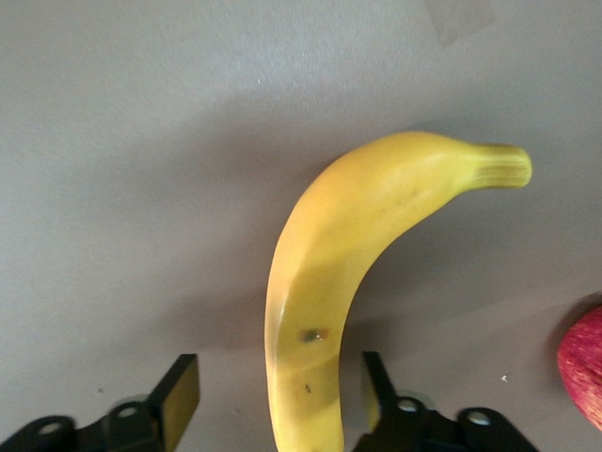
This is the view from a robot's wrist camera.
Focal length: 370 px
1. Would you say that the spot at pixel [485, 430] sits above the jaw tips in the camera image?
No.
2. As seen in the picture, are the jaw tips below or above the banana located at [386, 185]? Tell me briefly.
The jaw tips appear below the banana located at [386, 185] in the picture.
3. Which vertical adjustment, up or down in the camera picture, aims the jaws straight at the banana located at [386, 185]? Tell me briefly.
Up, in the image.
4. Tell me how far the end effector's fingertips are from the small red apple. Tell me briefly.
Looks like 14.4 cm.
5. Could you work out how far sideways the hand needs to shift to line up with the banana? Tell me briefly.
That's 4.0 cm to the right.
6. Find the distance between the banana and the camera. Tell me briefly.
About 13.1 cm from the camera.
